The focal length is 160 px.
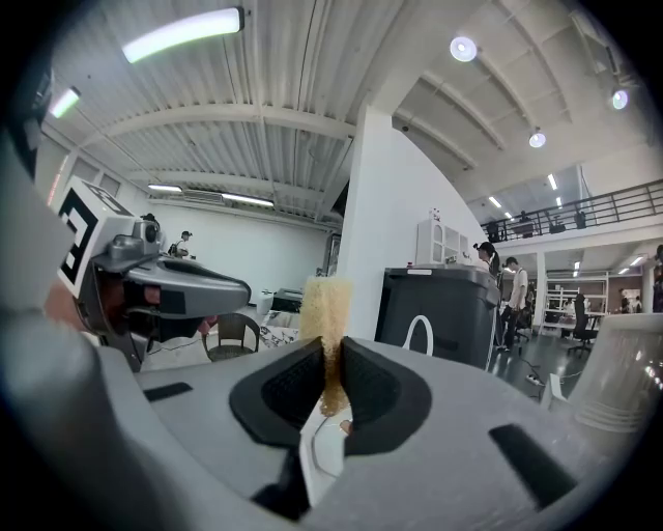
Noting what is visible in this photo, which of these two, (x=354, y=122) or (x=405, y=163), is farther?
(x=405, y=163)

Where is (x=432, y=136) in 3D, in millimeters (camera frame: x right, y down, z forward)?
(2942, -3660, 3448)

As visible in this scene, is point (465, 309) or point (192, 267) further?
point (465, 309)

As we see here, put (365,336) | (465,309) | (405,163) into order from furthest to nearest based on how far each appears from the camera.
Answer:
(405,163)
(365,336)
(465,309)

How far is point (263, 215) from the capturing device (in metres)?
4.228

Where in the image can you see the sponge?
(326,312)

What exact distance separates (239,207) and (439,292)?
16.892 feet

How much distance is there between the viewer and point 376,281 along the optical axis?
88.3 centimetres

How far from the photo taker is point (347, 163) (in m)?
1.847

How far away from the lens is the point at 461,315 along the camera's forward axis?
52.0cm

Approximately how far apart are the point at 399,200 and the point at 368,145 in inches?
50.92

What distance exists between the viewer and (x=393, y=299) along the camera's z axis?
0.870m

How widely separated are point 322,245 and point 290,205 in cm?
155.4

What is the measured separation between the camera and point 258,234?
14.154ft

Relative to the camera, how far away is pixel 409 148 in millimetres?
2232

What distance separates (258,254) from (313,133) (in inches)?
140.61

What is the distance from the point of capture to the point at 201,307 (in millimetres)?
81

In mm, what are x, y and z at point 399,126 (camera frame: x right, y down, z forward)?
(1866, -3789, 3429)
